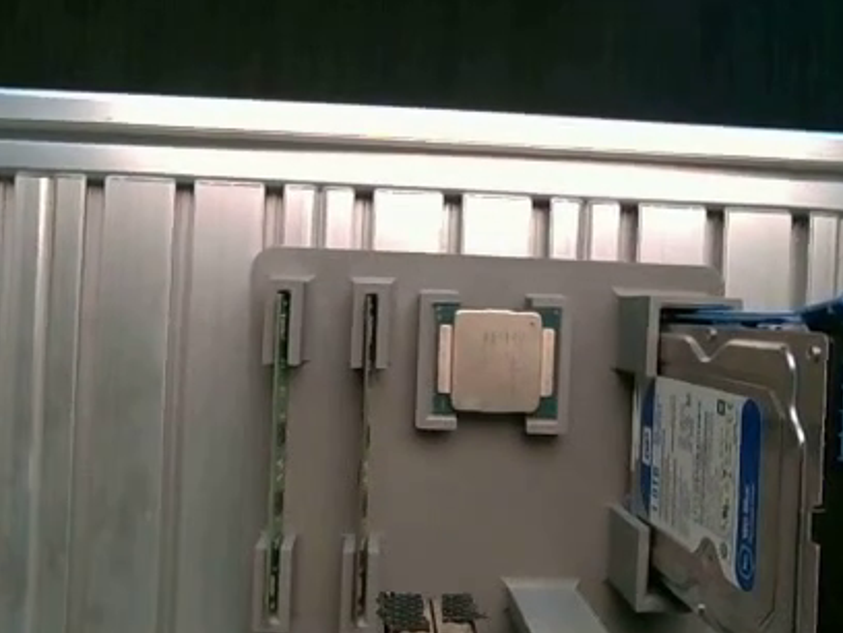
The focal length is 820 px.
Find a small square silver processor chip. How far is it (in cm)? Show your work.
Pixel: (496, 344)
Endpoints: (496, 311), (496, 412)
Apparent size = 412 - 311 = 101 px
Real size: about 4.3 cm
Depth = focal length * real size / apparent size = 820 * 4.3 / 101 = 34.9 cm
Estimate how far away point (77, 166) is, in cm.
35.4
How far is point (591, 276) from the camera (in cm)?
36.0
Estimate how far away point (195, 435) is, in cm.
35.5
